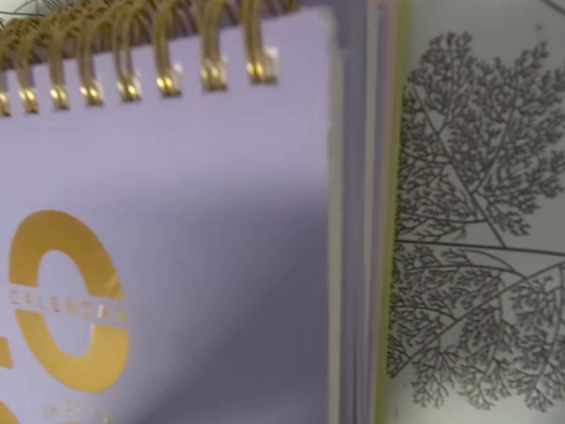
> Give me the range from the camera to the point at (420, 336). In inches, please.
4.9
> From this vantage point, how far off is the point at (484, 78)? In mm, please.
117
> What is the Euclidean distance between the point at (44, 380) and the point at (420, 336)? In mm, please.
101
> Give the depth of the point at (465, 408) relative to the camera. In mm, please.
121
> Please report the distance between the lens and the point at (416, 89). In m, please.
0.124
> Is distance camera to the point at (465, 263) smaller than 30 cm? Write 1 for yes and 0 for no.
1
